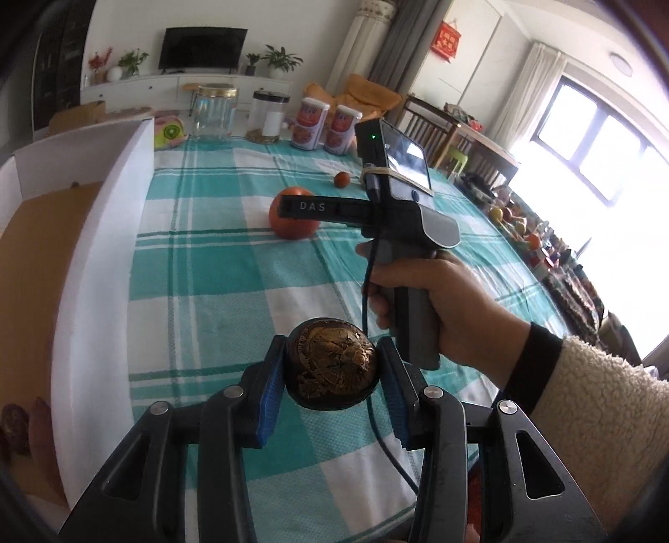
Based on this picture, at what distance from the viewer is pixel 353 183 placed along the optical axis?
500 mm

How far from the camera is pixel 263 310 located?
9.60 inches

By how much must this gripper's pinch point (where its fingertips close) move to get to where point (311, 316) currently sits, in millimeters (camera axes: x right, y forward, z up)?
(-19, 127, -6)

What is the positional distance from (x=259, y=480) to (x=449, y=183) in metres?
0.896

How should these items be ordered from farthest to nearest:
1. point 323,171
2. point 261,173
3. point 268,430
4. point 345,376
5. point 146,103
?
point 146,103 > point 323,171 > point 261,173 > point 345,376 > point 268,430

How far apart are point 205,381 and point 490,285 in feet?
1.570

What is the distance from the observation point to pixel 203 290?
0.769 ft

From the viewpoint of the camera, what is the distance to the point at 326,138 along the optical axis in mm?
574

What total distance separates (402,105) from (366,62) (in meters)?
0.670

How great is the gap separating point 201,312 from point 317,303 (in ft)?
0.392

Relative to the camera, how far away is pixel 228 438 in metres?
0.053

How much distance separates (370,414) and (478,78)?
11.204 feet

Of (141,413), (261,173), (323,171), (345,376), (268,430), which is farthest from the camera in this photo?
(323,171)

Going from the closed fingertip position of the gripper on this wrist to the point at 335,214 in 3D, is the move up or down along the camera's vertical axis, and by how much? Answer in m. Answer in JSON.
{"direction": "up", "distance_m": 0.082}

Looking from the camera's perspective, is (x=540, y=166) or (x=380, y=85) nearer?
(x=380, y=85)

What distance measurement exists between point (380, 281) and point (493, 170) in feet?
11.175

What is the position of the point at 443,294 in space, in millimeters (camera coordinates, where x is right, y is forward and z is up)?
(75, 162, -12)

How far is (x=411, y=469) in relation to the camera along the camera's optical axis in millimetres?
175

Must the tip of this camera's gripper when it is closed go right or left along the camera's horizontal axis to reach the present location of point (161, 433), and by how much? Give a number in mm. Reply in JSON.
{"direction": "left", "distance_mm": 47}

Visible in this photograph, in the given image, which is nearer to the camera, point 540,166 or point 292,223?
point 292,223

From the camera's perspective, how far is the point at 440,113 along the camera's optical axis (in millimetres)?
1702

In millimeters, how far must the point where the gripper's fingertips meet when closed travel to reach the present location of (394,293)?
84

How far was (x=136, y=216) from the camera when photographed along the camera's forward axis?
237mm

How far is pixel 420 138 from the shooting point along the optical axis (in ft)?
6.572

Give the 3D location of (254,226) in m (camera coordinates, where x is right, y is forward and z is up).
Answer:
(-0.099, 0.319, 0.065)

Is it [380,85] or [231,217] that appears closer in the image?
[231,217]

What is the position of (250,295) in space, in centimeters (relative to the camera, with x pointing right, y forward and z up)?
(-8.1, 25.1, -1.9)
